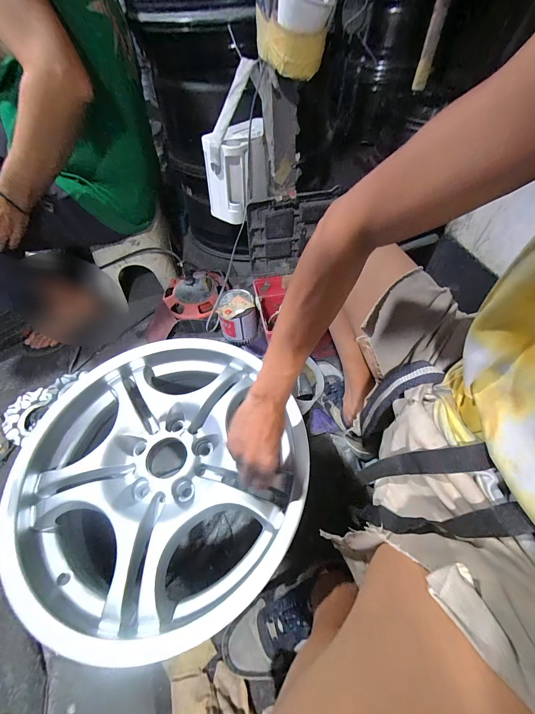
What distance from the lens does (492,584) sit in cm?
22.0

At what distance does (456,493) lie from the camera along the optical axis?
280 mm

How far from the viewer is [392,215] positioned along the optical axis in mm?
264

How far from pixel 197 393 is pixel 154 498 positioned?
18.2cm

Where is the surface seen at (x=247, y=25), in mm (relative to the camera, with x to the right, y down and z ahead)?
(-40, -653, 551)

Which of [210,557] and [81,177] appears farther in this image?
[81,177]

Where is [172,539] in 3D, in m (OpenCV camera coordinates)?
(-0.134, 0.257, 0.394)

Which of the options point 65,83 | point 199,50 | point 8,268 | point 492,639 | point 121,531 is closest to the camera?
point 492,639

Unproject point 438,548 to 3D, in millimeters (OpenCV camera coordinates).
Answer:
(164, 183, 268)

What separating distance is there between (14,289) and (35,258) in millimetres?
102

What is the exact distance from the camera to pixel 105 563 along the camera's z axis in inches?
19.60

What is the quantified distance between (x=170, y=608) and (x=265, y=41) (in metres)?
0.819

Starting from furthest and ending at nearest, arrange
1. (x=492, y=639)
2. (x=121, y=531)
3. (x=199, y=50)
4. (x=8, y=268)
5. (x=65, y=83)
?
1. (x=8, y=268)
2. (x=199, y=50)
3. (x=65, y=83)
4. (x=121, y=531)
5. (x=492, y=639)

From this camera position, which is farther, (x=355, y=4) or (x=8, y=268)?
(x=8, y=268)

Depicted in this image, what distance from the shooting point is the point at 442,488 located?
11.33 inches

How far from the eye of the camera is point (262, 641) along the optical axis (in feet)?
1.443

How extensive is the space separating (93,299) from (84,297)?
23 mm

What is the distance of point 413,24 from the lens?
2.861ft

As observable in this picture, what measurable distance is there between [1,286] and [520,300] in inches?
37.51

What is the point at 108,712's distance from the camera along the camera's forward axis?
433mm

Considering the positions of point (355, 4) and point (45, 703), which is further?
point (355, 4)

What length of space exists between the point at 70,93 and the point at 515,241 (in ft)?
2.543

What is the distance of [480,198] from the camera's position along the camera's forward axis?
0.220 metres
